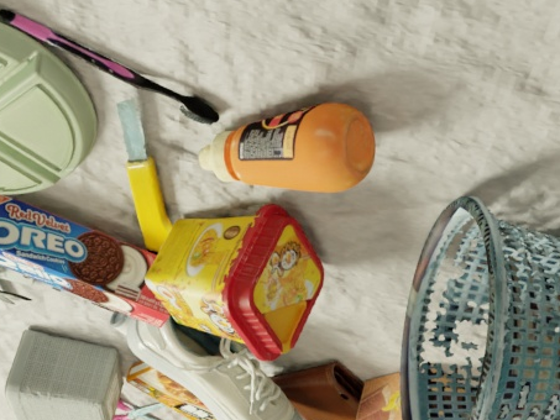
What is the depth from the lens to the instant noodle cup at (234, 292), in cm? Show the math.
Opposite edges: (146, 280), (323, 280)
True span across the view ≈ 15.9 cm
Apparent span = 323 - 146 = 177 px
Focal length ≈ 1130 px
Depth = focal length * true span / apparent span = 1130 * 15.9 / 177 = 101.5 cm
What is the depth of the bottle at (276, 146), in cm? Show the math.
Opposite edges: (198, 154), (375, 153)
True span across the view ≈ 13.9 cm
Apparent span = sqrt((375 - 198)^2 + (154 - 153)^2) = 177 px
Depth = focal length * true span / apparent span = 1130 * 13.9 / 177 = 88.7 cm
